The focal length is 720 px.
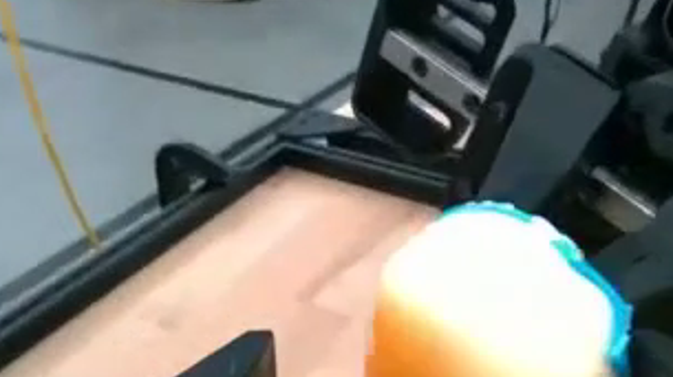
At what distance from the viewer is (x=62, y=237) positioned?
2.18m

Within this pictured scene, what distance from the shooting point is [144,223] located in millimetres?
535

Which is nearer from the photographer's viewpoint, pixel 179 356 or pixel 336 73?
pixel 179 356

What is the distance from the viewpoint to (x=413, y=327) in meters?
0.10

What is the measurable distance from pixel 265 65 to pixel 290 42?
33.1cm

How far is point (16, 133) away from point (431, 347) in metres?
2.98

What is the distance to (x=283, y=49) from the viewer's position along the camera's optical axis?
11.740ft

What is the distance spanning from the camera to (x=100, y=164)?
8.449 feet

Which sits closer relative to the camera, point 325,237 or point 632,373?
point 632,373

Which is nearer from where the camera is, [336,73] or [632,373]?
[632,373]

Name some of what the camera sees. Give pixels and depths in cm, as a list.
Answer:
- doughnut (517, 375): 9.6 cm

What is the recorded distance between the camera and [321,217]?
0.57 meters

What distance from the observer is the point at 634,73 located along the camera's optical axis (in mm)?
178

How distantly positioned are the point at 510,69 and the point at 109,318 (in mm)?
365

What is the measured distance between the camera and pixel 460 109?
0.672 feet

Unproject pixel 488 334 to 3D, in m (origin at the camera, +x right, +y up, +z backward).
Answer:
(0.022, -0.021, -0.099)

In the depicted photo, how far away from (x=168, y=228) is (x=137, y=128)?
238.9 centimetres

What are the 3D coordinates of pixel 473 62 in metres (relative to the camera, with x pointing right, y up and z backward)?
(0.039, 0.036, -0.204)
